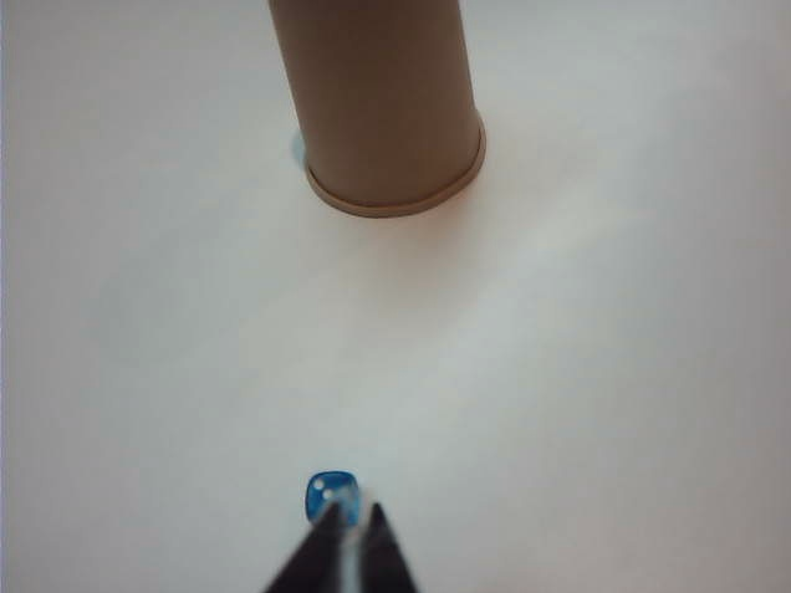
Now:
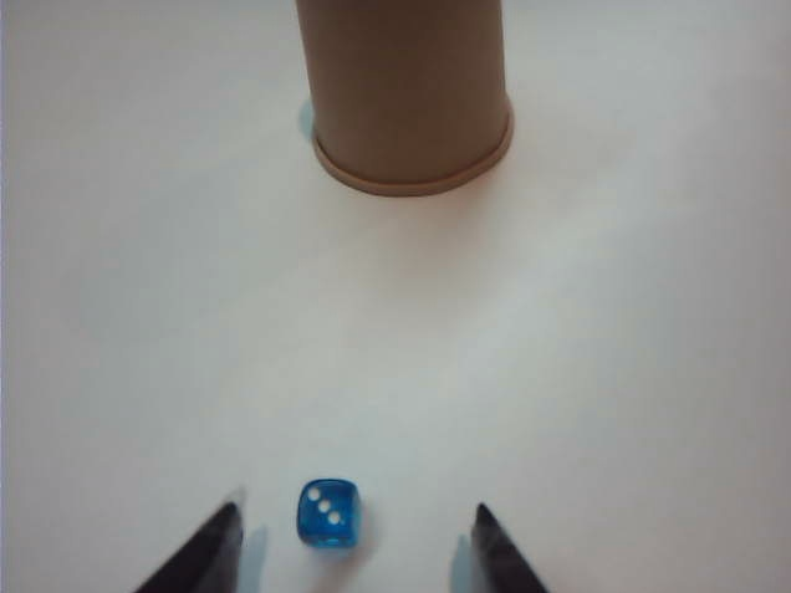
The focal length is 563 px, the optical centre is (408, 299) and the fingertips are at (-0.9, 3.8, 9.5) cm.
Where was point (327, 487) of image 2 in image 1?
[329, 477]
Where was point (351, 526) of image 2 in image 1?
[350, 509]
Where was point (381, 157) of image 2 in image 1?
[366, 182]
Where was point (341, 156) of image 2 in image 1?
[331, 182]
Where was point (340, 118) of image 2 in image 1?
[326, 148]
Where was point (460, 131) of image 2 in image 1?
[435, 157]
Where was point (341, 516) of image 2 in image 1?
[341, 502]
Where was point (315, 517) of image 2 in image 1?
[320, 504]
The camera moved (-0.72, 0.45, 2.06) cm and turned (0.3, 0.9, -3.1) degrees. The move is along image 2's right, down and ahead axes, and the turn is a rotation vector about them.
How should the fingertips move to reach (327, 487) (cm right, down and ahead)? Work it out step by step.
Match in image 1: (329, 477)
Lens distortion: small
Corrected for the turn = (329, 477) rotated by (-0.3, -0.9, 3.1) degrees = (310, 476)
Parallax in x = 310 - 327 = -17 px
Pixels from centre = 310 - 408 = -98 px
Depth = (focal length * move right - pixels from centre * move ahead) / parallax = (563 * (-0.72) - (-98) * 2.06) / (-17) = (-405.36 - (-201.88)) / (-17) = -203.48 / (-17) = 12.0 cm
Right of the camera = (x - centre x) * depth / focal length = (327 - 408) * 12.0 / 563 = -1.7 cm
Down from the camera = (y - centre y) * depth / focal length = (487 - 299) * 12.0 / 563 = 4.0 cm
Offset = (right, down, depth) - fingertips = (-1.7, 4.0, 12.0) - (-0.9, 3.8, 9.5) = (-0.8, 0.2, 2.5) cm
If I closed now, would that point be between the fingertips? no
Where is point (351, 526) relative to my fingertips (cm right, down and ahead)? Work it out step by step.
Match in image 1: (350, 509)
Lens distortion: small
Corrected for the turn = (350, 509) rotated by (-0.3, -0.9, 3.1) degrees = (330, 509)
Parallax in x = 330 - 351 = -21 px
Pixels from centre = 330 - 408 = -78 px
Depth = (focal length * move right - pixels from centre * move ahead) / parallax = (563 * (-0.72) - (-78) * 2.06) / (-21) = (-405.36 - (-160.68)) / (-21) = -244.68 / (-21) = 11.7 cm
Right of the camera = (x - centre x) * depth / focal length = (351 - 408) * 11.7 / 563 = -1.2 cm
Down from the camera = (y - centre y) * depth / focal length = (526 - 299) * 11.7 / 563 = 4.7 cm
Offset = (right, down, depth) - fingertips = (-1.2, 4.7, 11.7) - (-0.9, 3.8, 9.5) = (-0.3, 0.9, 2.2) cm
If I closed now, would that point be between the fingertips? maybe
